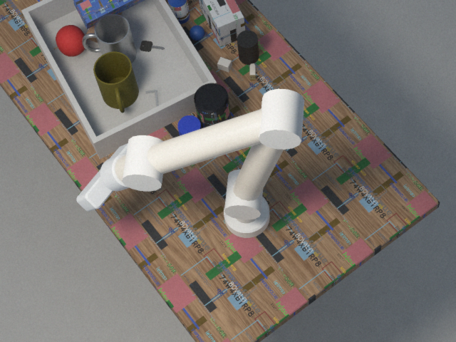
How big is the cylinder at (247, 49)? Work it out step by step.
Physical size ≈ 8.1 cm
Edge pixels: (246, 30), (249, 64)
Size in pixels = sqrt((249 - 246)^2 + (64 - 30)^2) = 34 px
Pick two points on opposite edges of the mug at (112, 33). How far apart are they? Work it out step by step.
Physical size ≈ 9.0 cm
Edge pixels: (107, 52), (118, 15)
Size in pixels = sqrt((118 - 107)^2 + (52 - 15)^2) = 39 px
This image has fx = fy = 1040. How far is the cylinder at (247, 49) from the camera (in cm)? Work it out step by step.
Distance from the camera = focal length * physical size / size in pixels = 1040 * 8.1 / 34 = 247.8 cm
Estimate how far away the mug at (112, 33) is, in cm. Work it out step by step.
Distance from the camera = focal length * physical size / size in pixels = 1040 * 9.0 / 39 = 240.0 cm
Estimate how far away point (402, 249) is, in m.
2.81
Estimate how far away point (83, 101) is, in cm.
235.7
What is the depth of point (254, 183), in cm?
198.1
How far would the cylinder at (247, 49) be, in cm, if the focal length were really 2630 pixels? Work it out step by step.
Distance from the camera = focal length * physical size / size in pixels = 2630 * 8.1 / 34 = 626.6 cm
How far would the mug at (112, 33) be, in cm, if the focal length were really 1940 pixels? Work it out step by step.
Distance from the camera = focal length * physical size / size in pixels = 1940 * 9.0 / 39 = 447.7 cm
